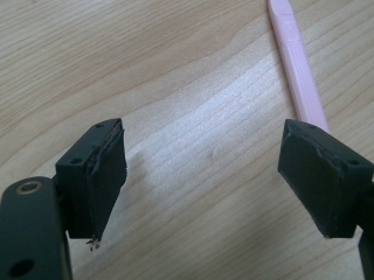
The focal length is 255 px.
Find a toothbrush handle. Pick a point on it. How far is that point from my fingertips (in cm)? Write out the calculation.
Where the fingertips would meet: pixel (209, 144), depth ≈ 11.2 cm
Toothbrush handle: pixel (298, 70), depth ≈ 13.8 cm
Forward = object depth − fingertip depth = 13.8 − 11.2 = 2.6 cm
Right of the fingertips ≈ 5.1 cm
Down from the fingertips ≈ -4.0 cm
Distance = √(forward² + right² + down²) = √(2.6² + 5.1² + (-4.0)²) = 7.0 cm
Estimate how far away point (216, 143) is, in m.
0.13
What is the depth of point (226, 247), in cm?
11.6
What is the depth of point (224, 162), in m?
0.13
